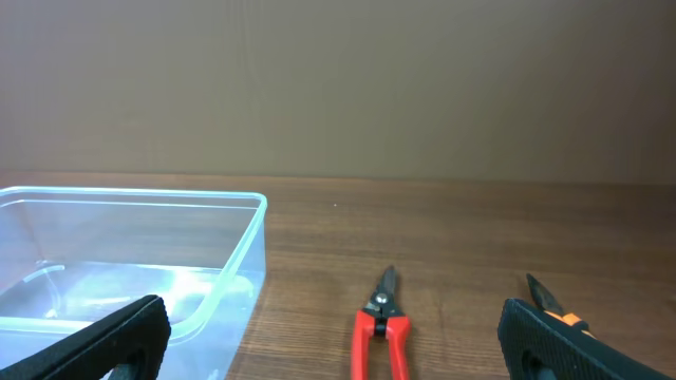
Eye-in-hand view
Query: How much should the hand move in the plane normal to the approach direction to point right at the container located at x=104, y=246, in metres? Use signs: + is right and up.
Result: [-0.27, -0.15]
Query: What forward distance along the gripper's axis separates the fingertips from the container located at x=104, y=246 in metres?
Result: 0.26
